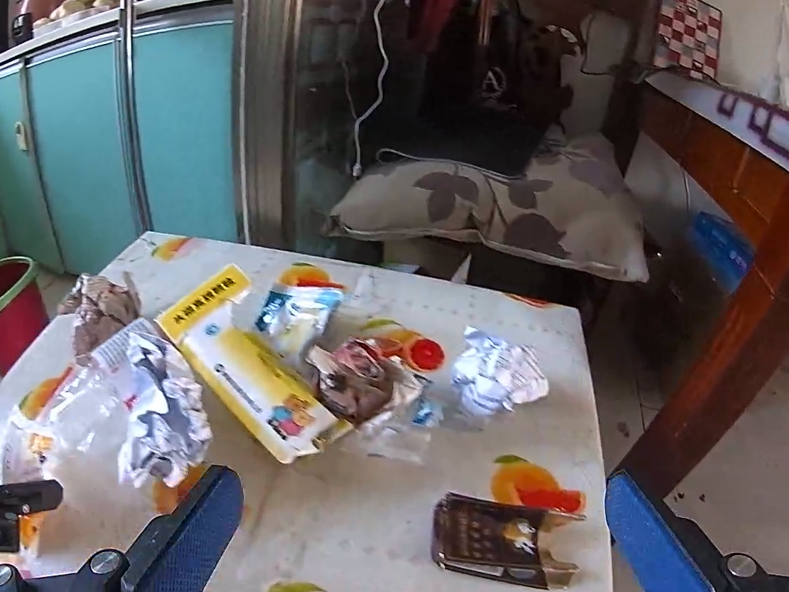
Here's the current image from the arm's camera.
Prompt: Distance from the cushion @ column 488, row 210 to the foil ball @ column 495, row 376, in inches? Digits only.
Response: 16

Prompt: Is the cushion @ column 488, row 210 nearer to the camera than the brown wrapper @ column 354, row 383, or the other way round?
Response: brown wrapper

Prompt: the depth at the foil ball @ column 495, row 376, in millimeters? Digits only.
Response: 283

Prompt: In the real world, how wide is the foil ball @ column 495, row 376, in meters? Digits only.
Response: 0.07

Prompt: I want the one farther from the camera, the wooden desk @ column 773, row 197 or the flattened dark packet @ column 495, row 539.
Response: wooden desk

